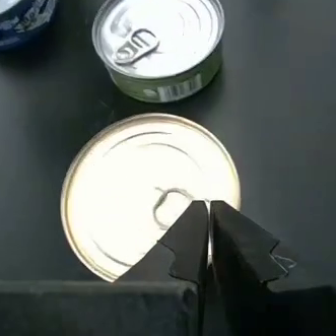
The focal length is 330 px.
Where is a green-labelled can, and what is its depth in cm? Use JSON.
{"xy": [158, 37], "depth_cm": 21.0}
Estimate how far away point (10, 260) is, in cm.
19.4
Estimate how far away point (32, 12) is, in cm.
25.0
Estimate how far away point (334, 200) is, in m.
0.186
